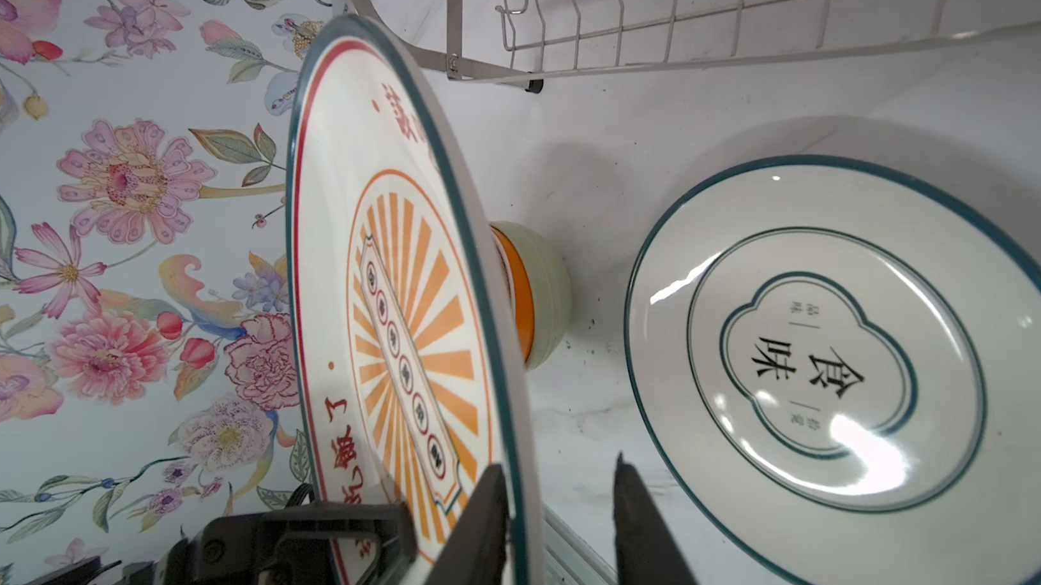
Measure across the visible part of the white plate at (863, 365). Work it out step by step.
Physical span ≈ 19.0 cm
Edge pixels: (744, 550), (995, 227)
Span in the image = √((995 - 744)² + (550 - 227)²) = 409 px
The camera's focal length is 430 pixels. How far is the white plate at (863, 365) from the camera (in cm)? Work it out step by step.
Distance from the camera = focal length × physical span / span in the image = 430 × 19.0 / 409 = 20.0 cm
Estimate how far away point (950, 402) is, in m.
0.181
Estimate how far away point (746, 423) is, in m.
0.252
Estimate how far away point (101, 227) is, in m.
0.546
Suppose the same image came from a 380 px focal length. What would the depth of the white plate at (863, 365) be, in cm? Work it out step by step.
Distance from the camera = focal length × physical span / span in the image = 380 × 19.0 / 409 = 17.7 cm
